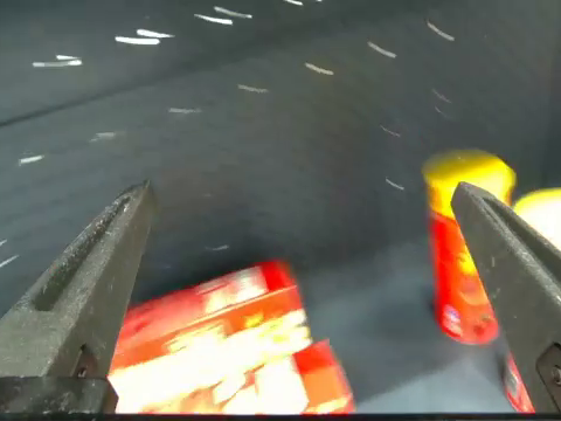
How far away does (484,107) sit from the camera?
59.1 cm

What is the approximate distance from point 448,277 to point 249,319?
0.746 ft

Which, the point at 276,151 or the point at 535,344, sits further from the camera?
the point at 276,151

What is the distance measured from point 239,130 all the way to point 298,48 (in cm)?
12.4

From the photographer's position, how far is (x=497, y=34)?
1.826 ft

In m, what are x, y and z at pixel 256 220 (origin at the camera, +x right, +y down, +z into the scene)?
(-0.033, 0.014, 0.534)

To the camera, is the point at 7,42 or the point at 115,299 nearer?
the point at 115,299

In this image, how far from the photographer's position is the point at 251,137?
0.496m

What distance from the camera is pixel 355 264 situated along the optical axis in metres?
0.568

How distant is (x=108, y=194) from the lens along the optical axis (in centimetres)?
46.6

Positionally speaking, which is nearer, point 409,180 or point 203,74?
point 203,74

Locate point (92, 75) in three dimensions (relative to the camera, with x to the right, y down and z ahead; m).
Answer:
(-0.208, -0.150, 0.417)

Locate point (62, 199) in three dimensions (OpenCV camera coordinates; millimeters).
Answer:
(-265, -13, 456)

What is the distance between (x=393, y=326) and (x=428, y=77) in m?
0.347

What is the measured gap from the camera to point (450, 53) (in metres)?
0.544

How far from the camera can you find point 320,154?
0.533 m

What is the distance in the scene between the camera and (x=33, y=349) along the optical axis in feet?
0.215

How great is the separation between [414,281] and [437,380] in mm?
156

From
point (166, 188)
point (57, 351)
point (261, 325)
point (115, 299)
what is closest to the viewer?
point (57, 351)

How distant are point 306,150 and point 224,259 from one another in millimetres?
188

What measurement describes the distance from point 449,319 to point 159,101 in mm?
427

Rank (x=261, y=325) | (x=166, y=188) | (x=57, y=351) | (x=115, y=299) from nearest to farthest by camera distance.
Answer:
(x=57, y=351) < (x=115, y=299) < (x=261, y=325) < (x=166, y=188)

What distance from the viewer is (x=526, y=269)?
0.088m
